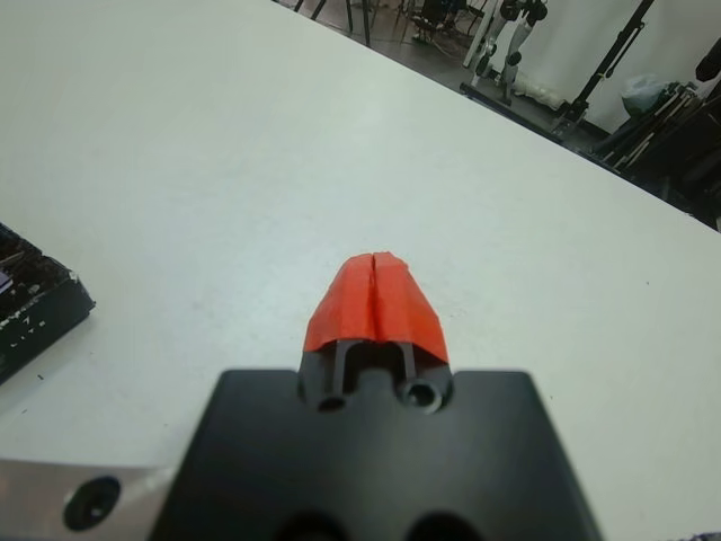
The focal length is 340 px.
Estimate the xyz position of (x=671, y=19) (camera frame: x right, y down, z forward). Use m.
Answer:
(2.106, -1.902, 2.226)

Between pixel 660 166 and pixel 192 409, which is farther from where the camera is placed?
pixel 660 166

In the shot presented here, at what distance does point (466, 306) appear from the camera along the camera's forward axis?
0.231m

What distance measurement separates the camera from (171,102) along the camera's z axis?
290 mm

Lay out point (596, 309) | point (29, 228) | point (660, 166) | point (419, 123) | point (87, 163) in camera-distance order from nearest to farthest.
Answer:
point (29, 228)
point (87, 163)
point (596, 309)
point (419, 123)
point (660, 166)

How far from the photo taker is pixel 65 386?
0.456 feet

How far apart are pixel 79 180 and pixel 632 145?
3.111 metres

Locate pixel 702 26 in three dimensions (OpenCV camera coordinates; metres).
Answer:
(2.268, -1.814, 2.147)

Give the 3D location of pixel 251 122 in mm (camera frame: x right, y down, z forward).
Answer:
(-108, -153, 303)

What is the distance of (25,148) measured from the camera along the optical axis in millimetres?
213

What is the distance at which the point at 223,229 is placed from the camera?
0.216 m

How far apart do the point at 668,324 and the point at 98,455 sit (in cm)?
39.5

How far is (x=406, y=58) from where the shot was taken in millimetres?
2858

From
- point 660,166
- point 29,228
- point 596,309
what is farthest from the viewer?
point 660,166

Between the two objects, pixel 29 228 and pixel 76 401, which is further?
pixel 29 228

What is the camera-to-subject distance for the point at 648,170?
4.936ft

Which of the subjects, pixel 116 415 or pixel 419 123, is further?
pixel 419 123

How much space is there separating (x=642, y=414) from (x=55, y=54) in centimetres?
55.2

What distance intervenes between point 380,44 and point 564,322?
340.6cm

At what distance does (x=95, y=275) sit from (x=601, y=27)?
11.706ft

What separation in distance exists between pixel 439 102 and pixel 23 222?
46.0 centimetres

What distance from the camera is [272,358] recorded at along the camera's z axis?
0.171 meters

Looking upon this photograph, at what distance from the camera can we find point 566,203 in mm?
373
